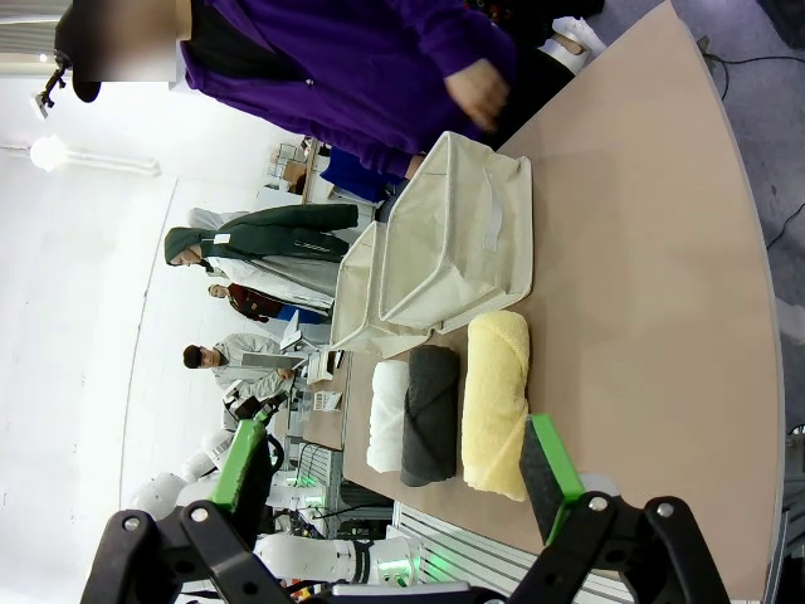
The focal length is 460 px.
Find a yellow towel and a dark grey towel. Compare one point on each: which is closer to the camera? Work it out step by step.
Yellow towel: at (498, 351), depth ≈ 53.0 cm
Dark grey towel: at (432, 399), depth ≈ 67.7 cm
Compare the depths: 53.0 < 67.7
Closer: yellow towel
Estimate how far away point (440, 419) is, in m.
0.67
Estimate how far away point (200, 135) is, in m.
4.98
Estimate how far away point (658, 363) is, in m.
0.37
